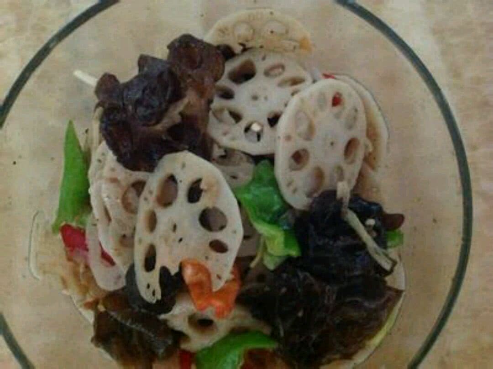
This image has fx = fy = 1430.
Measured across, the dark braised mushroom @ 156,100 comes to 2.1 in.
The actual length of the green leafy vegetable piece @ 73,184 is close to 1.8 in.
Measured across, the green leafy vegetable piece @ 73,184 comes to 0.5 in.
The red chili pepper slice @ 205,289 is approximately 0.9 in in width.
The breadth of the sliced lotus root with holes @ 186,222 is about 1.7 in.
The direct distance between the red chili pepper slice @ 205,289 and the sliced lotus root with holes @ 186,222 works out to 1.1 in.
